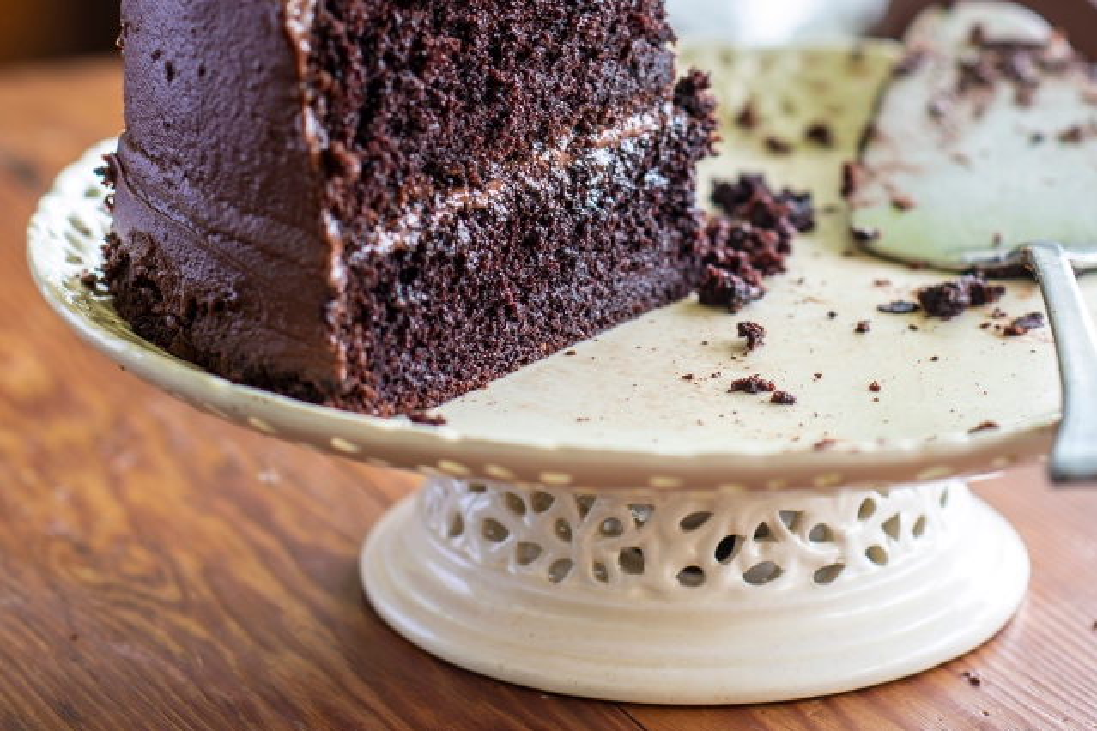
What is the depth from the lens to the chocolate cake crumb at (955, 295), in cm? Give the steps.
Opposite edges: (923, 310), (1001, 285)
Actual size parallel to the image plane ~ 1.8 cm
Apparent size = sqrt((1001 - 923)**2 + (310 - 285)**2) = 82 px
Focal length ~ 3900 px
Distance = focal length * actual size / apparent size = 3900 * 1.8 / 82 = 85.6 cm
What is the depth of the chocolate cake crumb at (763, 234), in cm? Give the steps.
Opposite edges: (741, 174), (741, 307)
Actual size parallel to the image plane ~ 3.1 cm
Apparent size = 307 - 174 = 133 px
Distance = focal length * actual size / apparent size = 3900 * 3.1 / 133 = 90.9 cm
